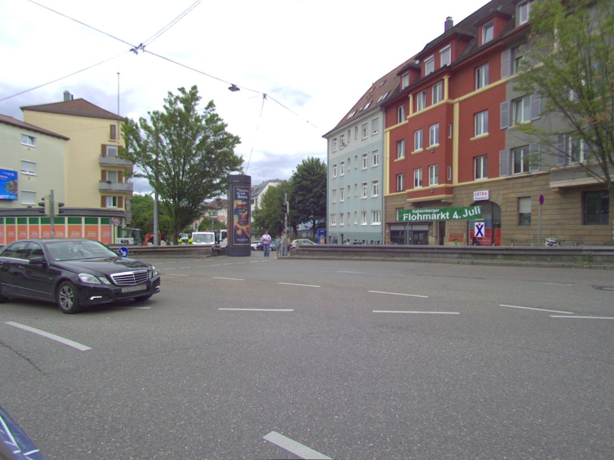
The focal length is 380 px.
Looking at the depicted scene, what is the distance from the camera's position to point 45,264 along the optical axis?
25.6ft

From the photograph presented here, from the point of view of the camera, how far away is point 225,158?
2703 centimetres

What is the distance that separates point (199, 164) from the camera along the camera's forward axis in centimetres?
2459

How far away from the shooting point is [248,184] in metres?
23.1

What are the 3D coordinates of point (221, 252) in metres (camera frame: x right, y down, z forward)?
(-5.42, 1.41, 24.23)

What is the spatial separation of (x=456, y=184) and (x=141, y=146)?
23046mm

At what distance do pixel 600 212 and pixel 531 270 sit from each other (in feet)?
51.5

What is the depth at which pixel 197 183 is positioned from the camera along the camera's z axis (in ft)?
79.9

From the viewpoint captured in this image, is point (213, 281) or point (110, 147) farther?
point (110, 147)

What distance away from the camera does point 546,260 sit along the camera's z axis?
1449cm

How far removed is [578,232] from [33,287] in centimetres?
2516

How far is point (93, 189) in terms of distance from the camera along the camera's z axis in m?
43.5

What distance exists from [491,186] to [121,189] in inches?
1511

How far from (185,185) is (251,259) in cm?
711

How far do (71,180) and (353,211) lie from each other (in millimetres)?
32202

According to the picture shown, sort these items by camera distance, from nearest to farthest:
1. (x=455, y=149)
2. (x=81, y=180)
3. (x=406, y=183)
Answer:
(x=455, y=149) < (x=406, y=183) < (x=81, y=180)

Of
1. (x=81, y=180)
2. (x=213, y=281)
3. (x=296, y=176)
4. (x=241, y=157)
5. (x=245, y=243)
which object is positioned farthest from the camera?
(x=296, y=176)

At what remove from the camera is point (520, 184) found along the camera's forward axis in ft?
82.5

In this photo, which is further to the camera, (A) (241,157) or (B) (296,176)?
(B) (296,176)

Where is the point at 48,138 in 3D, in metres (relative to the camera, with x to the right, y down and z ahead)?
(-27.37, -9.36, 40.19)

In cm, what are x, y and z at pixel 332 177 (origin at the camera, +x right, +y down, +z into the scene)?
(346, -690, 5131)

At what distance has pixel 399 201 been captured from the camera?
37442mm

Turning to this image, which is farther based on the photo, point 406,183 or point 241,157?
point 406,183
